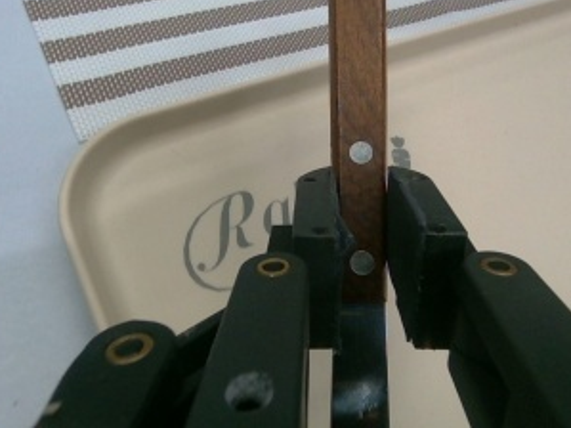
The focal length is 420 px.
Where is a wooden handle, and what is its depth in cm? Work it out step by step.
Location: (365, 117)
Edges: (333, 136), (384, 136)
Size in pixels = 384 - 333 = 51 px
True size ≈ 1.2 cm
Distance from the camera = focal length × true size / size in pixels = 420 × 1.2 / 51 = 9.9 cm
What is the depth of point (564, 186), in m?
0.193
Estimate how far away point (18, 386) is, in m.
0.117
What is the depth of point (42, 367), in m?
0.120
